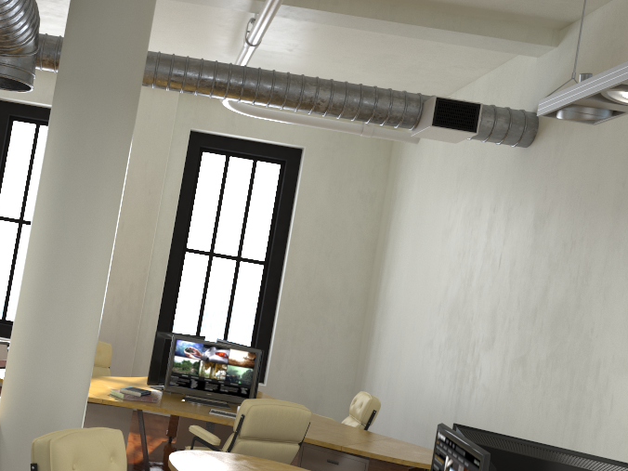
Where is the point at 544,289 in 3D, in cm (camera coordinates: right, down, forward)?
(176, 43, 728)

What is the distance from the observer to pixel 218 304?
63.4 feet

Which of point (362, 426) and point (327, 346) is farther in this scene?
point (327, 346)

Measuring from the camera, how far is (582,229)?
6.93 metres

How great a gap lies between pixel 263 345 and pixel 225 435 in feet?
10.2

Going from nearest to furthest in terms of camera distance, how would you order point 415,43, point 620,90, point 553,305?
point 620,90 < point 553,305 < point 415,43

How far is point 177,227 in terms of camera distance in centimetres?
1146

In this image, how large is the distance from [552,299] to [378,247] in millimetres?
4726

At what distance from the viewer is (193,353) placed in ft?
23.9

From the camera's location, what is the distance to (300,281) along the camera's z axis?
11606mm

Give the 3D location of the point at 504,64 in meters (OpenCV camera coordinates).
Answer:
(1.78, -1.66, 8.88)

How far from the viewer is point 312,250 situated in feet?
38.3

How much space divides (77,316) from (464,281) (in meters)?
5.06

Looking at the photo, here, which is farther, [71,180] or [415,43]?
[415,43]

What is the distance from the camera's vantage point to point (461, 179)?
9398 millimetres

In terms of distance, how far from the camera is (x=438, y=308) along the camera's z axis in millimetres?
9330

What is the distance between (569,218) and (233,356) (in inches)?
113

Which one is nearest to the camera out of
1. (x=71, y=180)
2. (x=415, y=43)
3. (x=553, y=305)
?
(x=71, y=180)

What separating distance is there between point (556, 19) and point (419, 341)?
12.0 feet

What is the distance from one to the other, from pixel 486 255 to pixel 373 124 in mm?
2960

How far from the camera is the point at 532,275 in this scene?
751 centimetres

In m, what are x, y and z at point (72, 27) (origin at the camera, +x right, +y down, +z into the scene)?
(-1.39, -1.24, 4.71)
